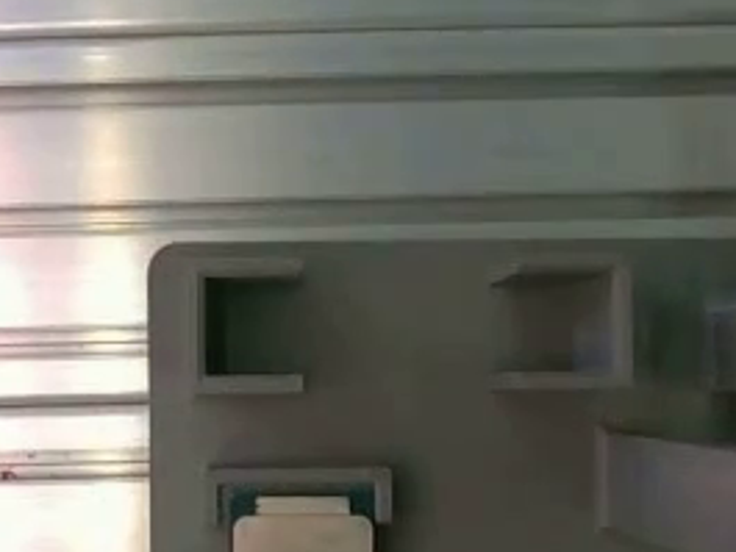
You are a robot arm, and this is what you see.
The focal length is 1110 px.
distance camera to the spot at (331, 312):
35.0 centimeters
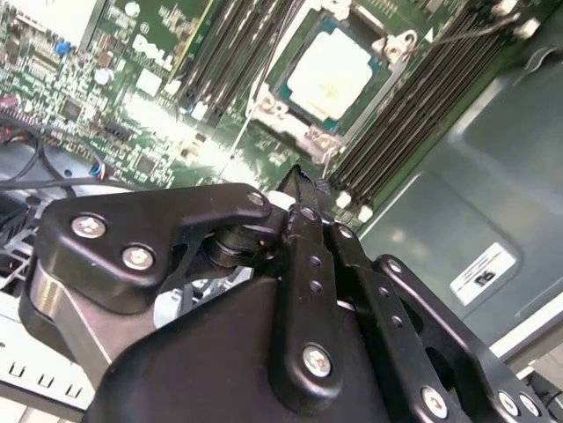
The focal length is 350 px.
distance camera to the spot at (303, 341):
6.7 centimeters
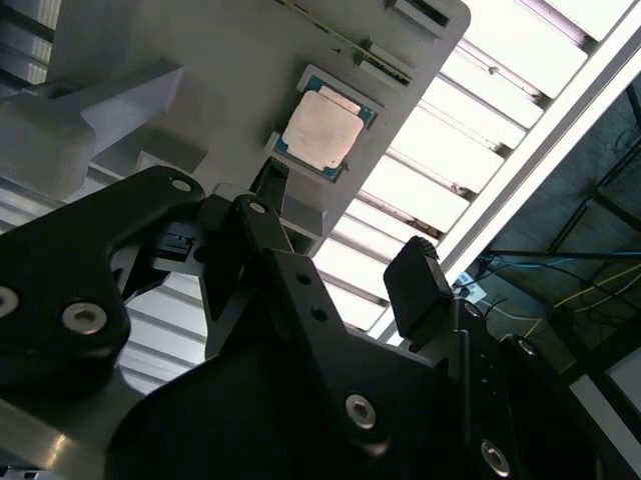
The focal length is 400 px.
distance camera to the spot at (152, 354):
38.7 centimeters
